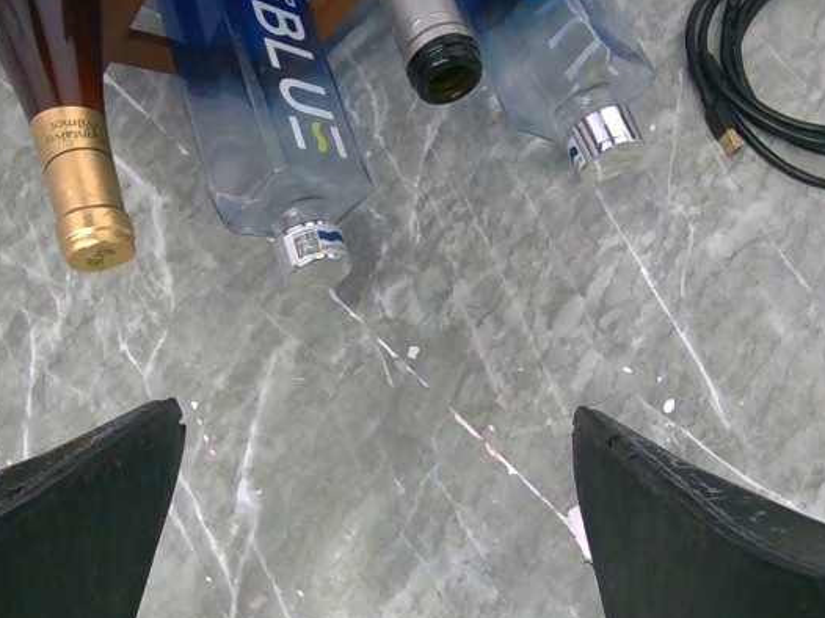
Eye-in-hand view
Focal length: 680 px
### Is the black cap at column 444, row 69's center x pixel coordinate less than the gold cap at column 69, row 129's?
no

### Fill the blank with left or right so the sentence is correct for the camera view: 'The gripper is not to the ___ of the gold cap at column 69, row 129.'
left

